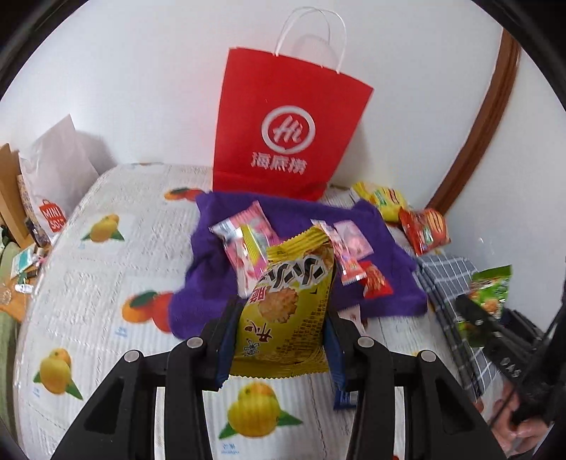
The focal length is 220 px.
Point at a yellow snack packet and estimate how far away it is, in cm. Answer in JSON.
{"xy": [279, 326], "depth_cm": 9.0}
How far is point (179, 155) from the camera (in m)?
0.430
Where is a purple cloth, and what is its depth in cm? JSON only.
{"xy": [211, 277], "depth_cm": 24.2}
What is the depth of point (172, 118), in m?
0.361
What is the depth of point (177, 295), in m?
0.211
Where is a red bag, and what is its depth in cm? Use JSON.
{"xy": [289, 115], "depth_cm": 28.8}
